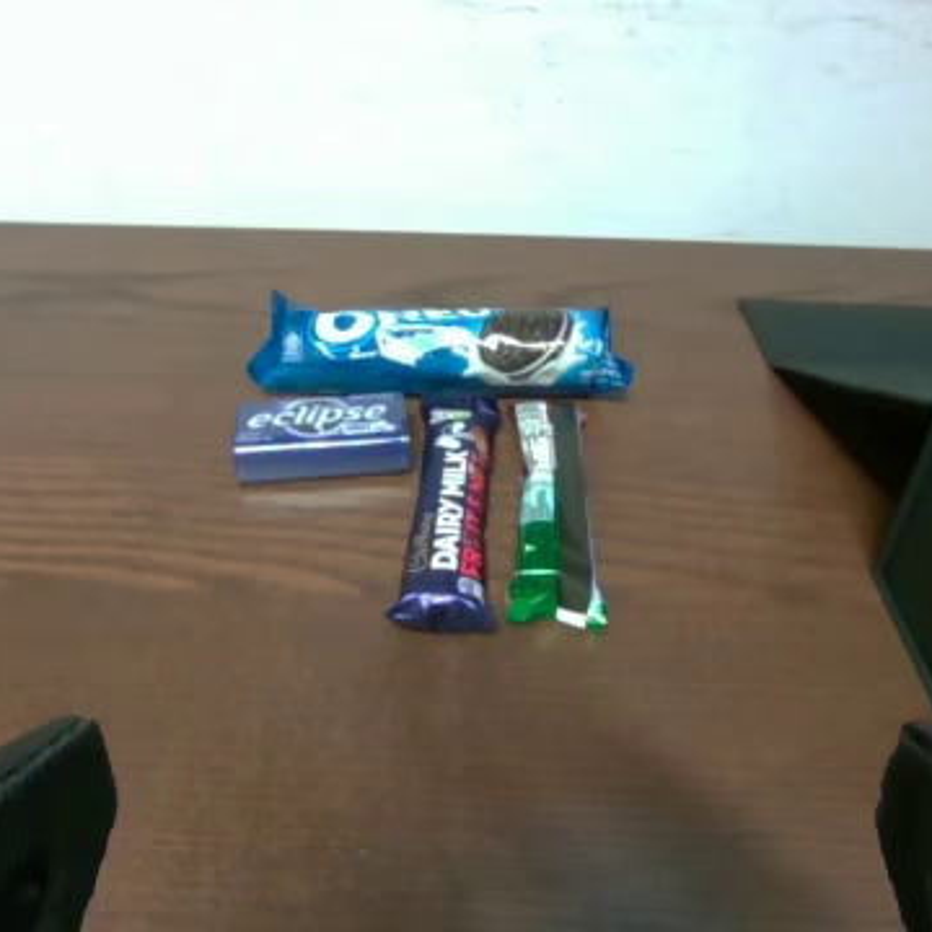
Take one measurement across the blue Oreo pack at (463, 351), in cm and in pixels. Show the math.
True span ≈ 17.6 cm
Edges: (266, 342), (620, 359)
Apparent span = √((620 - 266)² + (359 - 342)²) = 354 px
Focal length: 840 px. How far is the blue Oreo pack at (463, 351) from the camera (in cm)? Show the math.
Depth = focal length · true span / apparent span = 840 · 17.6 / 354 = 41.8 cm
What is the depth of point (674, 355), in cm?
48.5
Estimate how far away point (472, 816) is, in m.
0.26
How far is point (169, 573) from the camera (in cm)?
33.7
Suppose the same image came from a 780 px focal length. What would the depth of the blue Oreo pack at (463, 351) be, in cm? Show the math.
Depth = focal length · true span / apparent span = 780 · 17.6 / 354 = 38.8 cm
